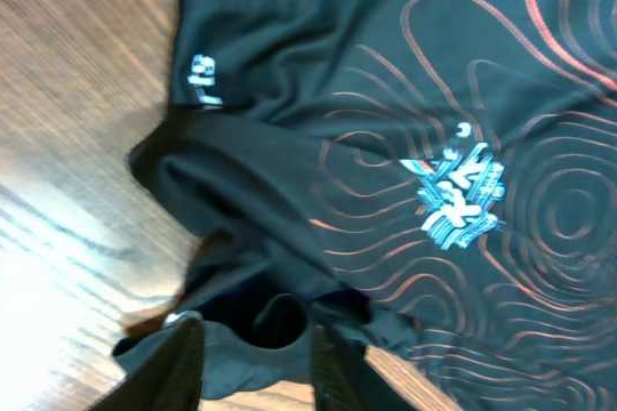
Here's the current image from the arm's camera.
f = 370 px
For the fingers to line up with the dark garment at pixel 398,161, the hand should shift 7 centimetres right.
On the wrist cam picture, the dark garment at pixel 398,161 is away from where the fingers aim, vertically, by 1 centimetre up.
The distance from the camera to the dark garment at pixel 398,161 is 19 centimetres.
